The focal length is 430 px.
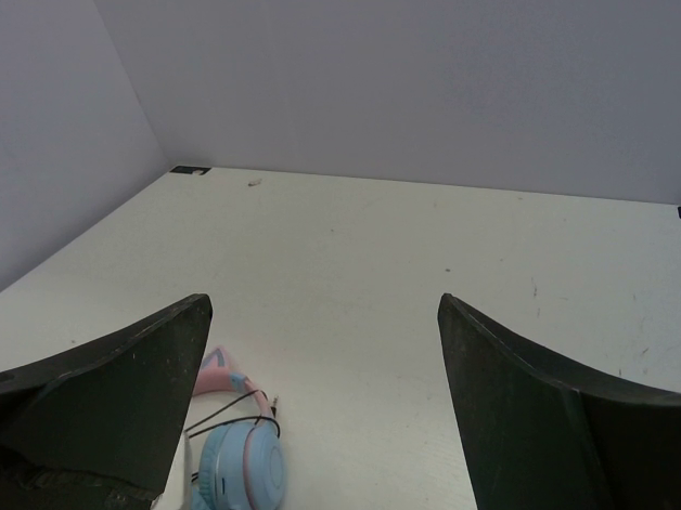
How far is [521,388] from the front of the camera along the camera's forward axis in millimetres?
85

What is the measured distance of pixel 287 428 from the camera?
432 millimetres

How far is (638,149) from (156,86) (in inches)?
35.05

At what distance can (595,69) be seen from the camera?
0.548m

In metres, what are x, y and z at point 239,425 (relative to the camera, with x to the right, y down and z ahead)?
(-0.088, 0.147, 0.364)

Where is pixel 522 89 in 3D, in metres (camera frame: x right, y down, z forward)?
(0.258, -0.235, 0.600)

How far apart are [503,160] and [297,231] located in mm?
350

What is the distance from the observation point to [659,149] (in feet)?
1.875

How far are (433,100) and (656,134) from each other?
12.08 inches

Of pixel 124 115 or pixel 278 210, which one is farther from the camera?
pixel 124 115

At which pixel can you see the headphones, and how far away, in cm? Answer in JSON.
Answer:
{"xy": [238, 471], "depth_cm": 32.8}

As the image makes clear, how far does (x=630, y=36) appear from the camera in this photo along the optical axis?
0.513 m

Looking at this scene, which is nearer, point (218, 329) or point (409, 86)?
point (218, 329)

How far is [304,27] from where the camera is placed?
0.685m

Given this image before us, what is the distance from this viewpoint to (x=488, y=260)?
573mm

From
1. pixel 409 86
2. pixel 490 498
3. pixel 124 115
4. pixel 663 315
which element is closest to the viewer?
pixel 490 498

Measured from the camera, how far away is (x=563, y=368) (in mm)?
85

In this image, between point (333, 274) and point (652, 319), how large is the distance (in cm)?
38.3
